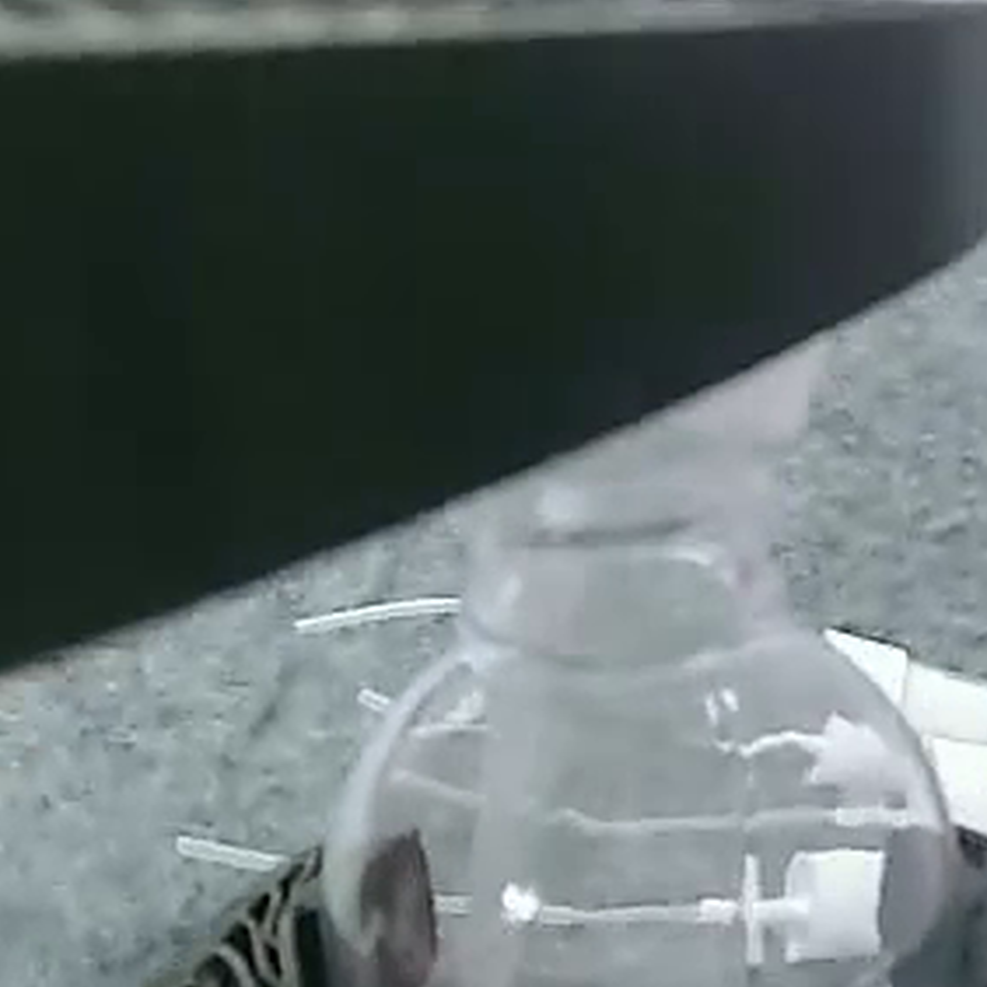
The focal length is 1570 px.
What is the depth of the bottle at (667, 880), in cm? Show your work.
Physical span ≈ 4.4 cm
Opposite edges: (323, 880), (957, 880)
Span in the image = 957 - 323 = 634 px
Distance from the camera = focal length · physical span / span in the image = 1570 · 4.4 / 634 = 10.9 cm
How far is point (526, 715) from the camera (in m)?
0.103
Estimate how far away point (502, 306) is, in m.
0.061
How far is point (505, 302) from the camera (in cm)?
6.2
